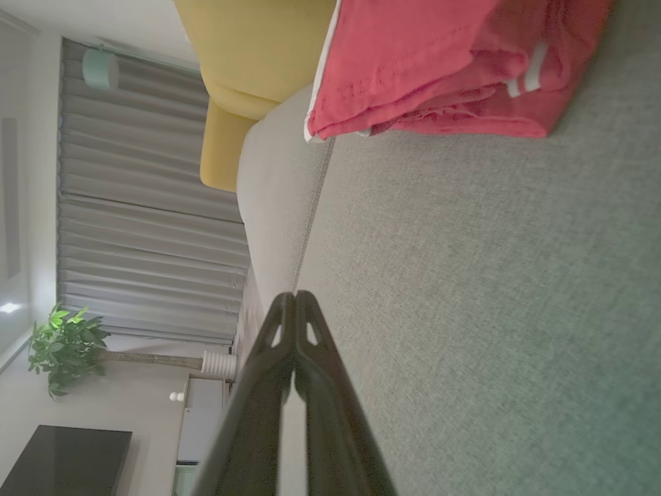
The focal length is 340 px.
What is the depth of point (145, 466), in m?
2.593
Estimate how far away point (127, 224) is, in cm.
359.3
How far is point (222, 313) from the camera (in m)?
4.170
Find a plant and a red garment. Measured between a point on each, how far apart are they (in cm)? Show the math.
Plant: pixel (65, 345), depth ≈ 303.6 cm
Red garment: pixel (442, 66), depth ≈ 12.6 cm
Difference across the image ≈ 221.7 cm
Depth difference = 303.6 - 12.6 = 291.0 cm
Distance = sqrt(difference across the image^2 + depth difference^2) = sqrt(221.7^2 + 291.0^2) = 365.8 cm
